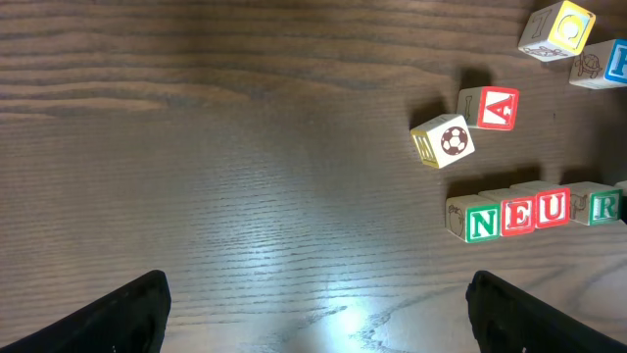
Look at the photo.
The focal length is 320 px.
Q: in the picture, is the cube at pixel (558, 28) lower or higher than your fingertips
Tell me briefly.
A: In the picture, the cube at pixel (558, 28) appears higher than the fingertips.
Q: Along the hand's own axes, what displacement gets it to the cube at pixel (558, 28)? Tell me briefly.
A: 6.9 inches right, 2.7 inches up and 7.1 inches forward from the fingertips.
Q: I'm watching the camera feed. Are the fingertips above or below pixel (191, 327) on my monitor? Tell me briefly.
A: The fingertips appear above pixel (191, 327) in the frame.
